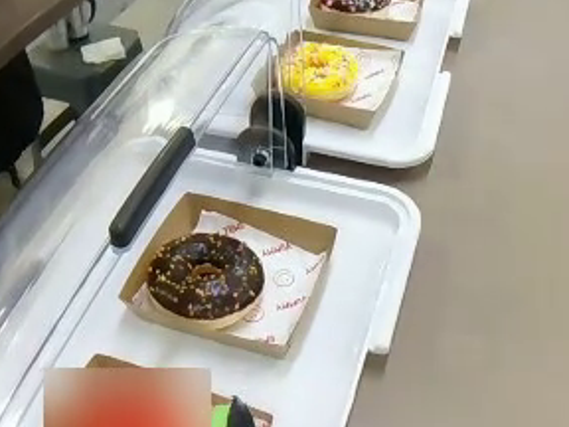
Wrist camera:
How wide does the chocolate donut near column 206, row 279 measure?
a) 0.15 meters
b) 0.09 meters
b
From this vantage point, how far off is the brown cardboard box near column 325, row 111?
a) 0.74 meters
b) 0.22 meters
c) 1.34 meters
d) 0.41 meters
a
